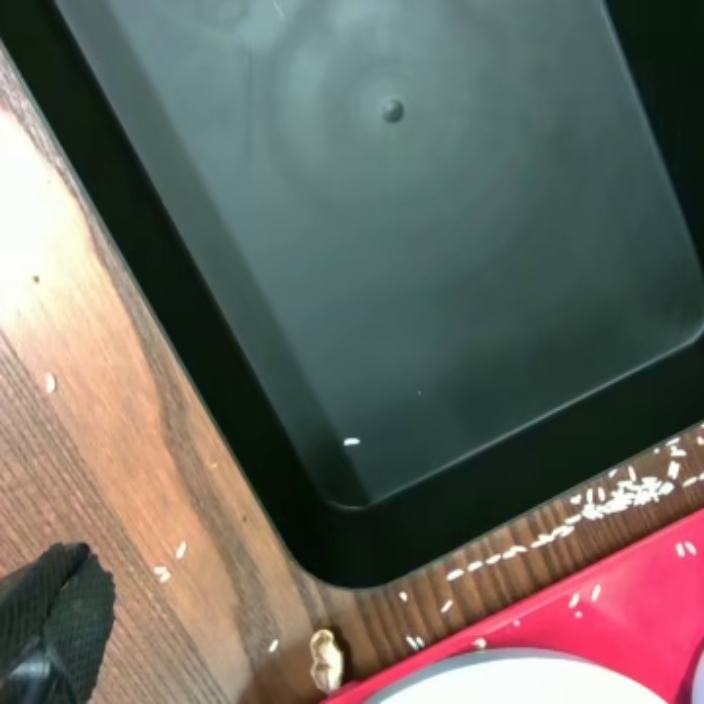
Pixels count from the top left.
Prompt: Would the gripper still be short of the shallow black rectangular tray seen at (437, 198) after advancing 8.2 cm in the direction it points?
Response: Yes

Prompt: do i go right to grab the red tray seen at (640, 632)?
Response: Yes

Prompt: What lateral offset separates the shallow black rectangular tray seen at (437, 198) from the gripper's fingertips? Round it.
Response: For the shallow black rectangular tray seen at (437, 198): 1 cm right.

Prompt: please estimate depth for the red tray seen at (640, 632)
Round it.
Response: Estimated at 26 cm.

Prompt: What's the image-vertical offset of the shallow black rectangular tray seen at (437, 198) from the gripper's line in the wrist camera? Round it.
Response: 2 cm up in the tool frame.

